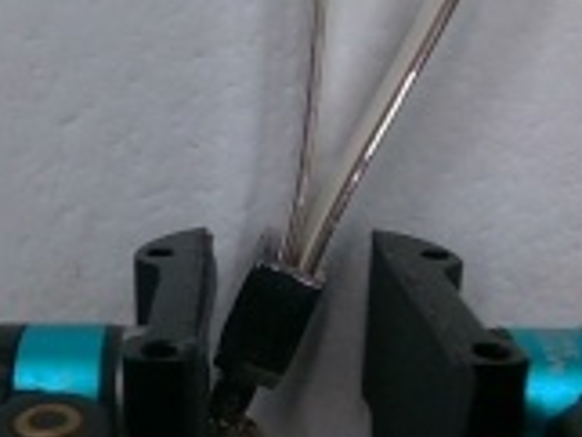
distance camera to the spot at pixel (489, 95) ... 109 millimeters
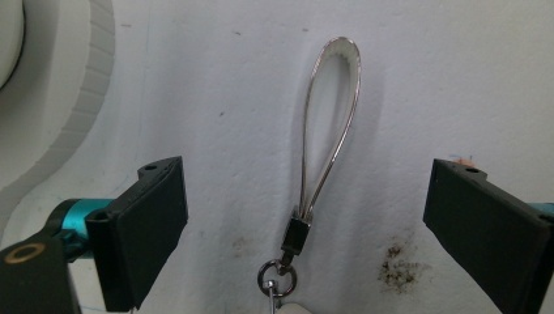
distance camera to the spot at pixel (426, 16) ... 123 millimeters
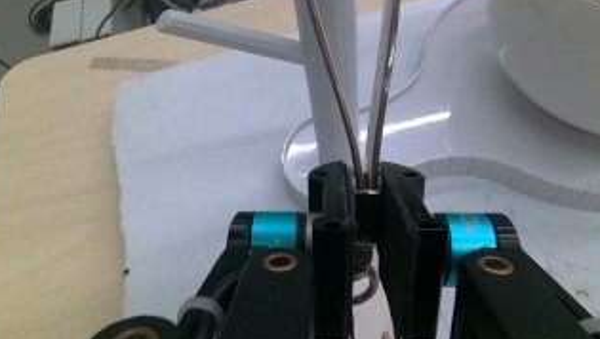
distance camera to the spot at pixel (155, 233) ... 209 millimeters
